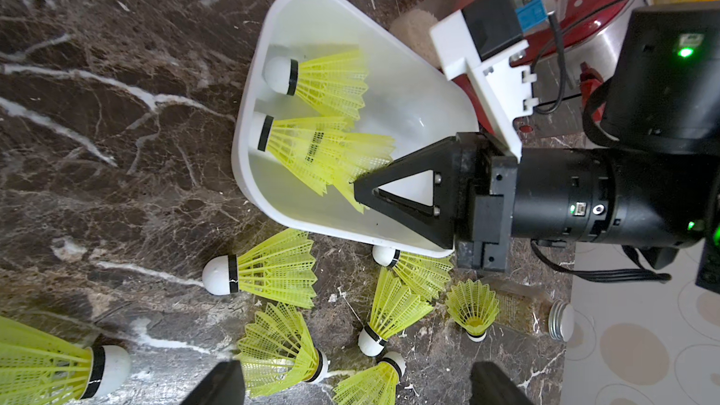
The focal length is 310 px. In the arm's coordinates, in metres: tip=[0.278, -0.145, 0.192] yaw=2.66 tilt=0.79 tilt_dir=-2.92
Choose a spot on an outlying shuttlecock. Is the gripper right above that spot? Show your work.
Outlying shuttlecock: pixel (364, 397)
Where the gripper would land: (219, 277)
Offset right in the picture ≈ 0.135 m
Offset up in the picture ≈ -0.130 m
Picture right, in the arm's axes = (cos(yaw), sin(yaw)) = (cos(2.66), sin(2.66)) = (-0.886, 0.463)
Picture up, in the arm's axes = (-sin(yaw), cos(yaw)) = (-0.463, -0.886)
Move = offset right × picture right + offset up × picture up = 0.135 × (-0.886, 0.463) + (-0.130) × (-0.463, -0.886) = (-0.059, 0.178) m
Goal = tip + move = (0.278, -0.145) + (-0.059, 0.178) = (0.219, 0.033) m
Distance to move = √((-0.059)² + 0.178²) = 0.188 m
Lined up (within 0.02 m)? 0.188 ≥ 0.02, so no
